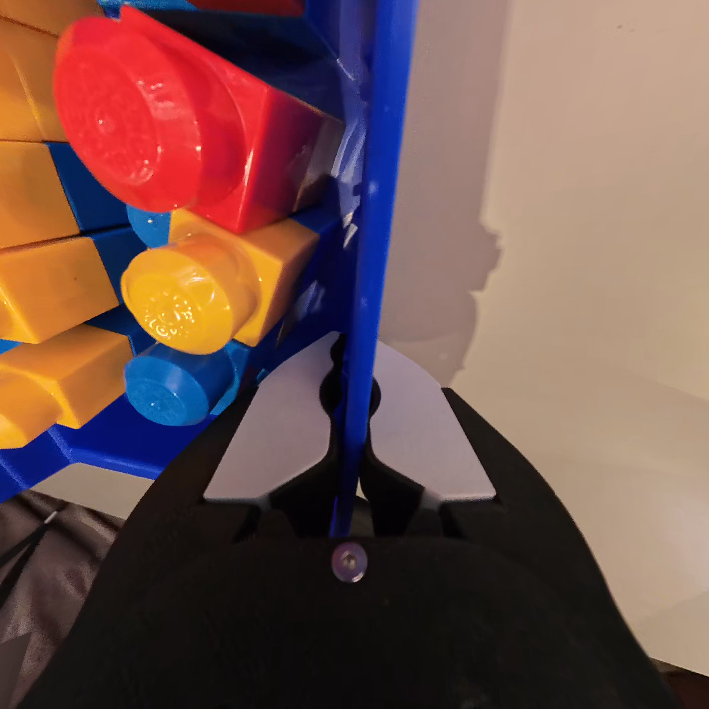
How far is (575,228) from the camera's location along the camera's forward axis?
0.129m

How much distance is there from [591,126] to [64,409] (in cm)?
24.3

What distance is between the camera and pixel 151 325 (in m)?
0.075

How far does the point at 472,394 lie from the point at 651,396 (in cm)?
9.2

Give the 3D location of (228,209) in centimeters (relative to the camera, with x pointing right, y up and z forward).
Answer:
(-3.1, 3.5, 7.2)

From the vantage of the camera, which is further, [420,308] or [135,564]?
[420,308]

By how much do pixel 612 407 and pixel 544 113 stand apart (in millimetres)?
154

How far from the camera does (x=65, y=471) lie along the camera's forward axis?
340 mm

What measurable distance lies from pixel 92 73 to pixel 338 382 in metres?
0.090

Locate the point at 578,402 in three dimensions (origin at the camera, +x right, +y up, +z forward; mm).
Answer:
(130, -28, 173)

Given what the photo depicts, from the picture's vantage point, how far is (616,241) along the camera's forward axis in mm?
128

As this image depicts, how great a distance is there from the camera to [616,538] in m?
0.229

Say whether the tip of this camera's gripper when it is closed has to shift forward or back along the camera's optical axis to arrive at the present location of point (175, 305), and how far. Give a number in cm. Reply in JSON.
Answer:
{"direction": "back", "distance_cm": 7.5}

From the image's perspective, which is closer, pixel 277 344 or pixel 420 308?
pixel 277 344

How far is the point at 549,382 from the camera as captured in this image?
6.69 inches

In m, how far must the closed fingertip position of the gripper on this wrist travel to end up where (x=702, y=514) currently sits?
0.266

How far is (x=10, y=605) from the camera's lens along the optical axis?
1.146 feet

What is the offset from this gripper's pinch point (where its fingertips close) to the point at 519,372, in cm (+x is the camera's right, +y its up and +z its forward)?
(9.6, -1.7, 2.5)

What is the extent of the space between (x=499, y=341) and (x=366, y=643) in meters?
0.151

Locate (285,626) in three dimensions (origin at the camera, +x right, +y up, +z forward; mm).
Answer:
(-10, -39, 43)

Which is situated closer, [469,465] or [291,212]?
[469,465]

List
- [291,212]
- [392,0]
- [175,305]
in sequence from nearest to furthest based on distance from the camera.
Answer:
[392,0], [175,305], [291,212]

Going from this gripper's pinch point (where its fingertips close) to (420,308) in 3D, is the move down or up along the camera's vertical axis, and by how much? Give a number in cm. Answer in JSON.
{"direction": "up", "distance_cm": 1.8}

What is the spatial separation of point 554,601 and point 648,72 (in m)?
0.160

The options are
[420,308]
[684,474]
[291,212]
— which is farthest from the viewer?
[684,474]

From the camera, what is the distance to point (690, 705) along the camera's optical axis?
1713mm

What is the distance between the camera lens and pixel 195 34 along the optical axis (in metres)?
0.081
